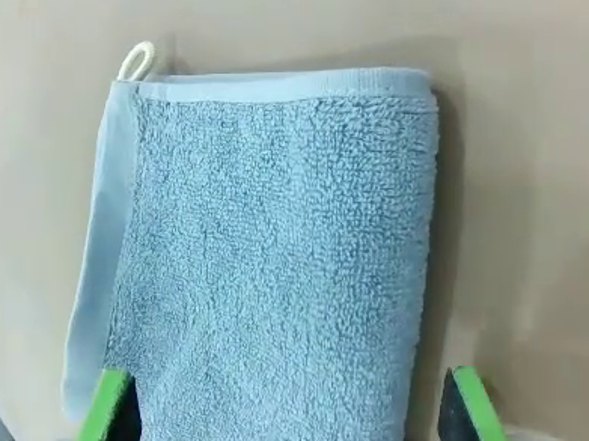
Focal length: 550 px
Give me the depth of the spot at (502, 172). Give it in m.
0.137
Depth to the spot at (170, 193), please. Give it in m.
0.221
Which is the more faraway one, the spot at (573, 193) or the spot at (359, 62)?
spot at (359, 62)
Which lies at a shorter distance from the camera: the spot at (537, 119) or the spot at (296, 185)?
spot at (537, 119)
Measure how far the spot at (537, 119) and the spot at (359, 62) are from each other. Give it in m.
0.063
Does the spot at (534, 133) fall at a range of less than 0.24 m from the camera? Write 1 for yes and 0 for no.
1
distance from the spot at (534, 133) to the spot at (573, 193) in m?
0.018
